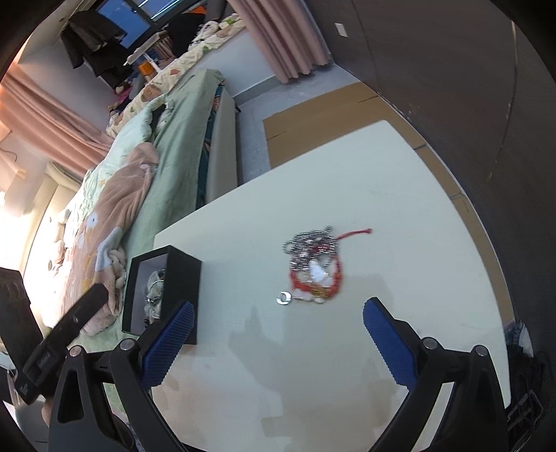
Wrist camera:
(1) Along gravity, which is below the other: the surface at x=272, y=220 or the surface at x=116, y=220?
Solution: The surface at x=272, y=220.
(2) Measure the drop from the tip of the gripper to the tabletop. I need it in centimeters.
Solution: 7.5 cm.
